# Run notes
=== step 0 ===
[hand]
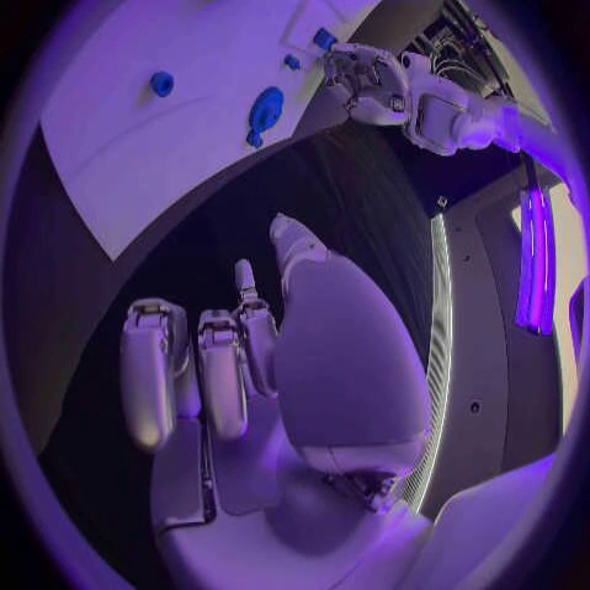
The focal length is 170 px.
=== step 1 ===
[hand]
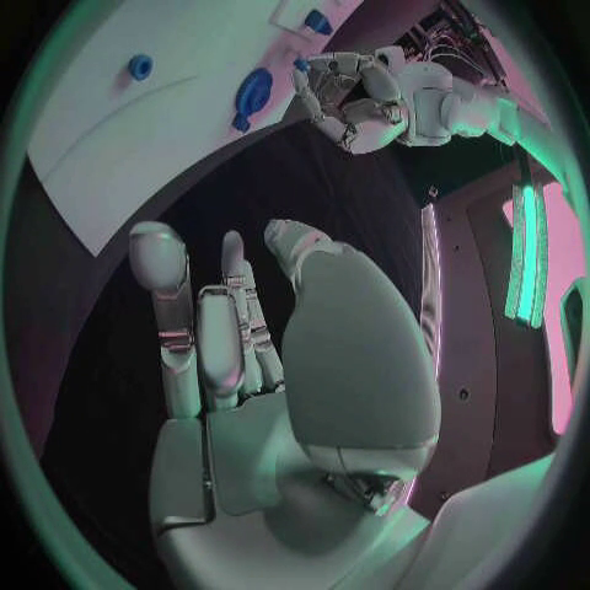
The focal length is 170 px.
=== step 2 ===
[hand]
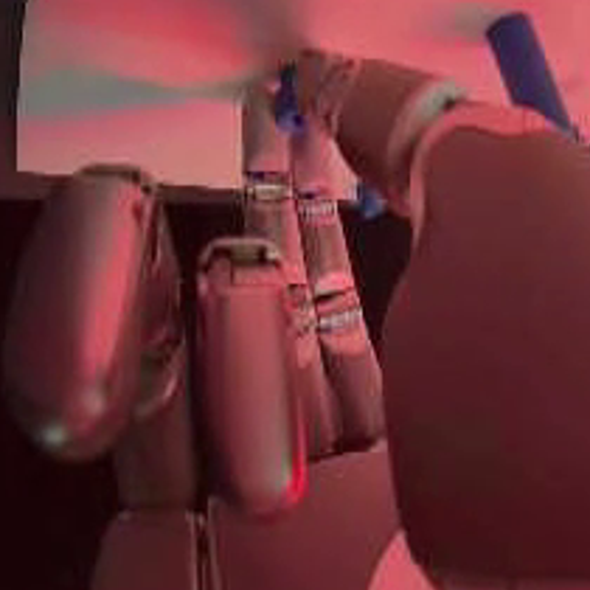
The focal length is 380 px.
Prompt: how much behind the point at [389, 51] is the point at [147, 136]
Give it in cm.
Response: 4.2

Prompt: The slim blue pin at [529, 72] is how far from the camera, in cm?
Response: 8.7

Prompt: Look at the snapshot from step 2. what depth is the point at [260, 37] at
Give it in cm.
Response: 10.8

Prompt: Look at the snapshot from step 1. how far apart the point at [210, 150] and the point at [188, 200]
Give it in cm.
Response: 6.9

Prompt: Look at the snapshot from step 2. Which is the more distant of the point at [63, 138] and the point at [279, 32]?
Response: point at [63, 138]

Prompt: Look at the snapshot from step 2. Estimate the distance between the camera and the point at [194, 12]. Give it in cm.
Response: 9.4

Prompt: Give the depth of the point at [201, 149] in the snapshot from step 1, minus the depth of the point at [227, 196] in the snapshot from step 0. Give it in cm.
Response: -8.4

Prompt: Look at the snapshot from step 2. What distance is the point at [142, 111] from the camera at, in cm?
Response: 14.0

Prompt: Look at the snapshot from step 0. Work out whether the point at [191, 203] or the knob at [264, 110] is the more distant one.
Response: point at [191, 203]

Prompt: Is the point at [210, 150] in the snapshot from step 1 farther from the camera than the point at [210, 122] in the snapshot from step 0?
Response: Yes

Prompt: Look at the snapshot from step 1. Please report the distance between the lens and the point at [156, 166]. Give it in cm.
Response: 12.3

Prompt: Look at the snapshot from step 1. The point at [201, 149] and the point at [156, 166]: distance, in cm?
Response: 7.2

